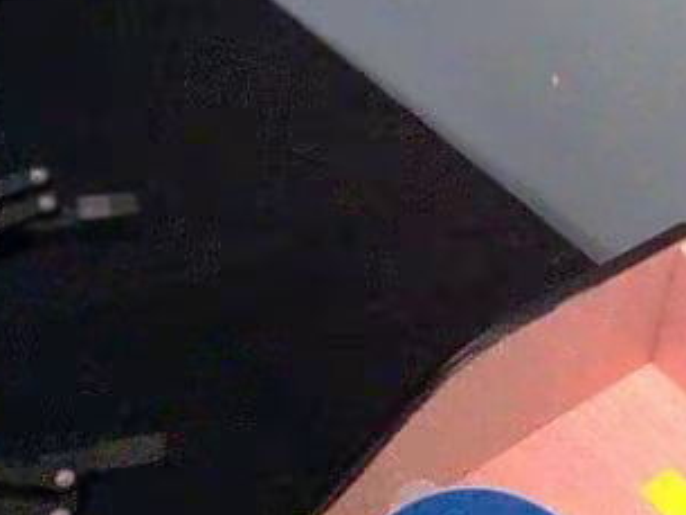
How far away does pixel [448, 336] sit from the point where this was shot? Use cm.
I'd say 41.4 cm.
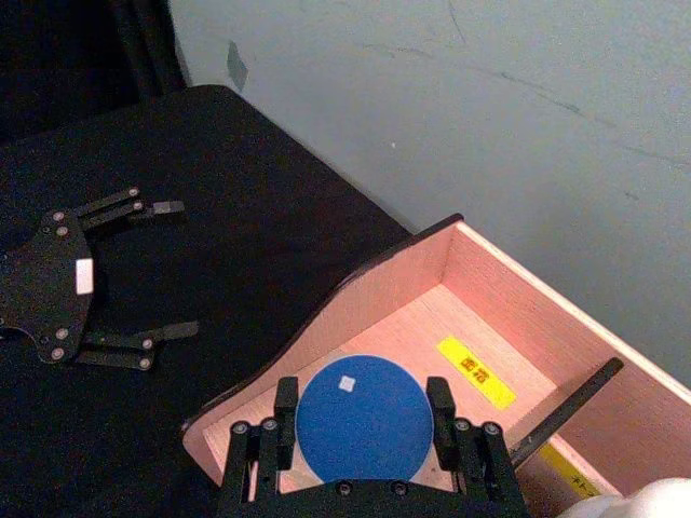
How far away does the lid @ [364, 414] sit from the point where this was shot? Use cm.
I'd say 15.4 cm.
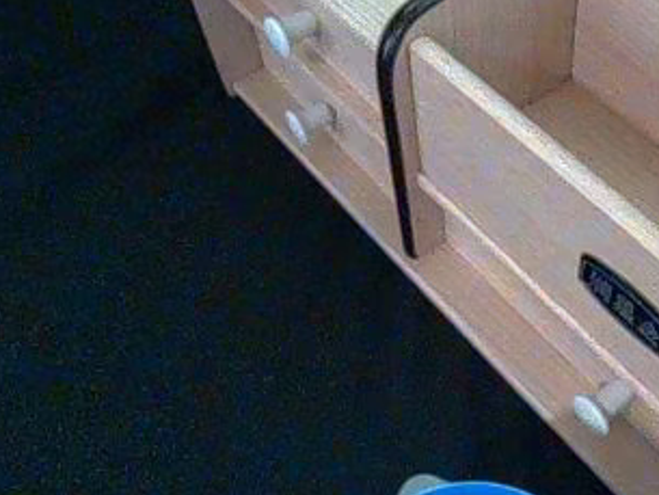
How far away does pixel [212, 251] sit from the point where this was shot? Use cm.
I'd say 28.9 cm.
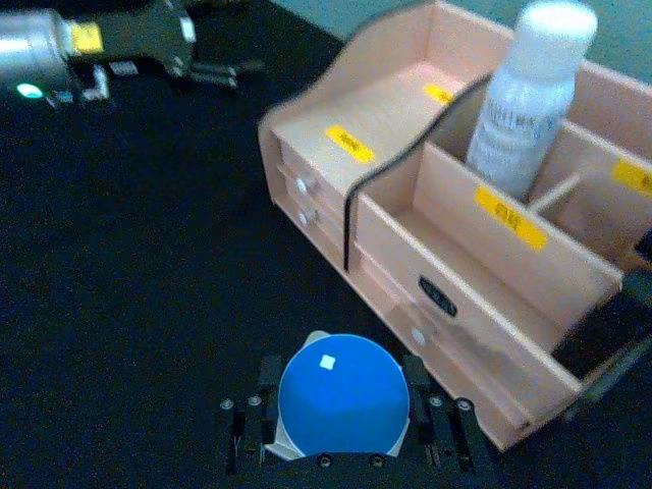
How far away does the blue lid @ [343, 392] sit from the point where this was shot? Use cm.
I'd say 15.0 cm.
